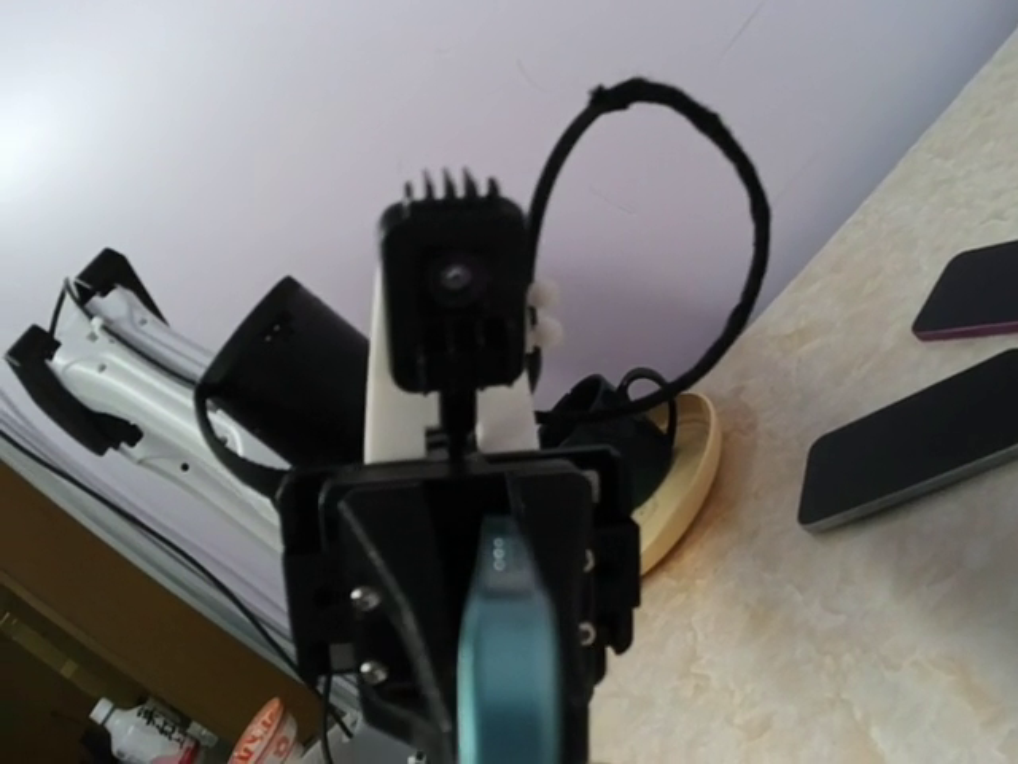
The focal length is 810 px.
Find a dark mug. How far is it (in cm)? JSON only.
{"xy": [633, 436], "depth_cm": 63.0}
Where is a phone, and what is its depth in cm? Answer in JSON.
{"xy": [951, 430], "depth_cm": 38.4}
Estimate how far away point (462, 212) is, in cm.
18.6
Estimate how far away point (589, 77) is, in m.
0.693
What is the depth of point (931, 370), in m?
0.446
